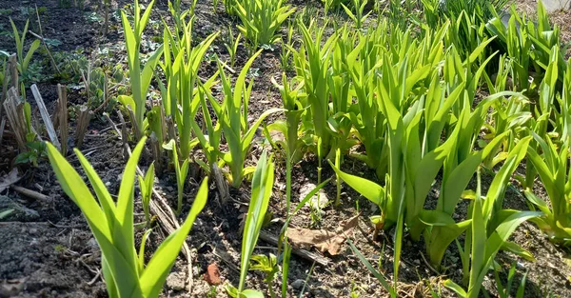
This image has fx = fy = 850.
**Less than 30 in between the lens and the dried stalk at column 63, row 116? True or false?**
false

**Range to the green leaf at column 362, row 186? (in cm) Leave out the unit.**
113.4

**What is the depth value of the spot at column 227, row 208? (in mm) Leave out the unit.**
1198

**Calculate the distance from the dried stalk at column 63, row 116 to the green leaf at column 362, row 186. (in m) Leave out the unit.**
0.440

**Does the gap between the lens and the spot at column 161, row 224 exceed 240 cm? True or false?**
false

